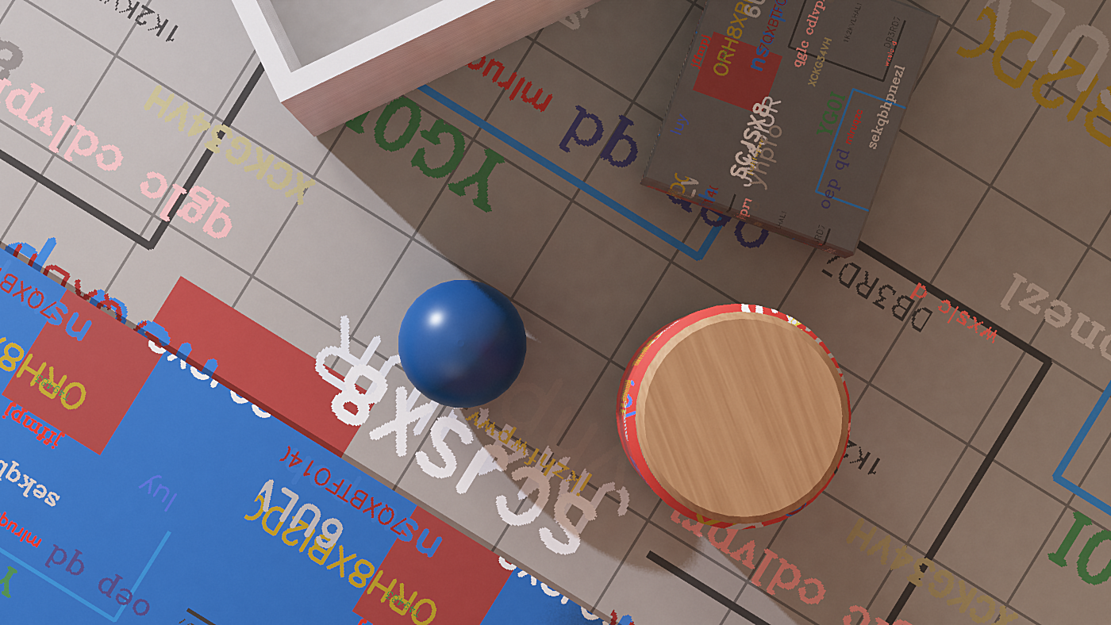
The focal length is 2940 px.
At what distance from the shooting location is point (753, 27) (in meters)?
0.903

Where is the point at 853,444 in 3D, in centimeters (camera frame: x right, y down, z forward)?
(9.4, 4.2, 93.0)

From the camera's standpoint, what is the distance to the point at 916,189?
93.2 centimetres

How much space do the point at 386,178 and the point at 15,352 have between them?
670 mm

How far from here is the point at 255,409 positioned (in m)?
1.557

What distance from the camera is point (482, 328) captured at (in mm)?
892

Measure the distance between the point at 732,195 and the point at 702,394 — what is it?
0.122m

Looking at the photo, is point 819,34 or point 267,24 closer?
point 267,24

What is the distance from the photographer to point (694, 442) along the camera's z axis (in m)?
0.795

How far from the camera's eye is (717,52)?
903 millimetres

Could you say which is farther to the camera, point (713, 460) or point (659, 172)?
point (659, 172)

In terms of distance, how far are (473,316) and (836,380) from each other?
14.0 centimetres

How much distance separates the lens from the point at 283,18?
928 mm

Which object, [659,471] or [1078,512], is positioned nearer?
[659,471]

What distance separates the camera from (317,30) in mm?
928

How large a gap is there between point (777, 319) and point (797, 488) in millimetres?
46

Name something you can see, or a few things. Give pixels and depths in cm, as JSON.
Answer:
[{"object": "ball", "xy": [462, 343], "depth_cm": 89.0}]

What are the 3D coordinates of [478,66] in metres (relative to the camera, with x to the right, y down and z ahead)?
(-0.024, -0.078, 0.932)
